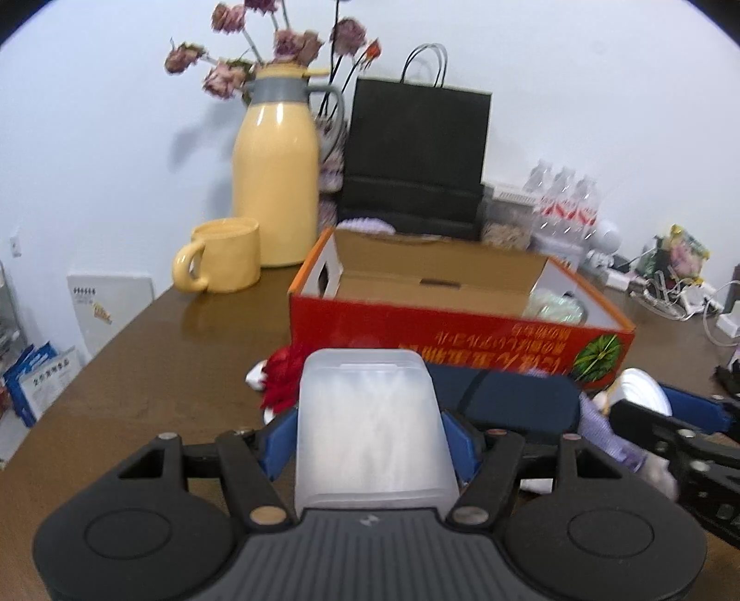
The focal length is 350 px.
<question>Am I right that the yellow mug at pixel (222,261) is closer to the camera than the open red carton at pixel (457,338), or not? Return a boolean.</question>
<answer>False</answer>
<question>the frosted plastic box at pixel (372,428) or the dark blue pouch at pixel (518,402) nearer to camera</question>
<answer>frosted plastic box</answer>
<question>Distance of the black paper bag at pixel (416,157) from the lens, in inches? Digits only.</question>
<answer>22.4</answer>
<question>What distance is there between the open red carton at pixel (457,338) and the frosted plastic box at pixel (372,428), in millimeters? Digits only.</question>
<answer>175</answer>
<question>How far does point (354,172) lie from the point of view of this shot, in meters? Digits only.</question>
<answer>0.593</answer>
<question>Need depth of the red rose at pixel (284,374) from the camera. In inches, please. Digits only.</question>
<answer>8.8</answer>
